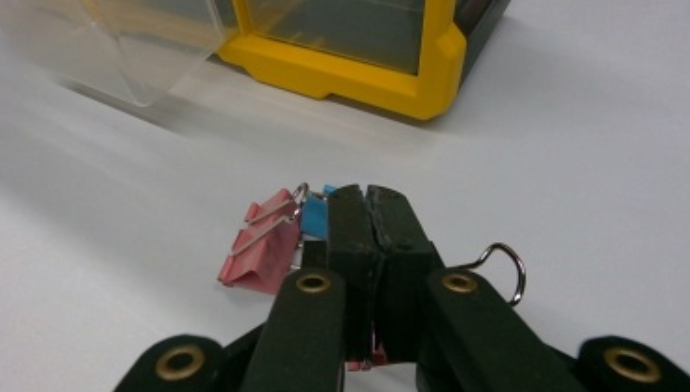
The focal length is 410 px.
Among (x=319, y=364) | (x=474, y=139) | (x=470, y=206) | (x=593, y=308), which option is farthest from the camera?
(x=474, y=139)

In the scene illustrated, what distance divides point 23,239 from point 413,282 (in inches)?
8.18

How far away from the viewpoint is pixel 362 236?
0.278ft

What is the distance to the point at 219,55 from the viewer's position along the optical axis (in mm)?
262

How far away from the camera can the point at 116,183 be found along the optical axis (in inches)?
8.46

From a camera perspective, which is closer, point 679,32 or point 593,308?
point 593,308

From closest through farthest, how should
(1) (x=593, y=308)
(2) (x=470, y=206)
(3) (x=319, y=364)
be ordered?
(3) (x=319, y=364) < (1) (x=593, y=308) < (2) (x=470, y=206)

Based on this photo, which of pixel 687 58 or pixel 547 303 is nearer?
pixel 547 303

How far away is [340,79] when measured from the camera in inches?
8.91

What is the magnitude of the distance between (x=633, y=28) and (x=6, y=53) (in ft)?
1.535

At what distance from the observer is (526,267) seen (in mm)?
171

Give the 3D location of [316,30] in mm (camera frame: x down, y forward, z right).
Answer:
(-93, 228, -16)

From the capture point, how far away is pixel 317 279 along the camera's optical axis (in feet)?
0.240

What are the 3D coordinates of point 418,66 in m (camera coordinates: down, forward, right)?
(-0.067, 0.210, 0.038)

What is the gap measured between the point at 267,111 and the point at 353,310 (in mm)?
188

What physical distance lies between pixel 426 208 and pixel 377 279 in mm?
117

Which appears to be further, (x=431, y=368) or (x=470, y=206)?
(x=470, y=206)

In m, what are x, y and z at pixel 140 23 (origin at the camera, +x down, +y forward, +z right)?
(-0.084, 0.193, -0.100)

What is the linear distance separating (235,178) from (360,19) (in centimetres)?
10.4

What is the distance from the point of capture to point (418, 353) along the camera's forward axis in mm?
80

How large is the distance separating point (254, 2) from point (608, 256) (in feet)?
0.731

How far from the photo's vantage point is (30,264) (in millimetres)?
185

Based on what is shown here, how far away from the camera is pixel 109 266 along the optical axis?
182mm
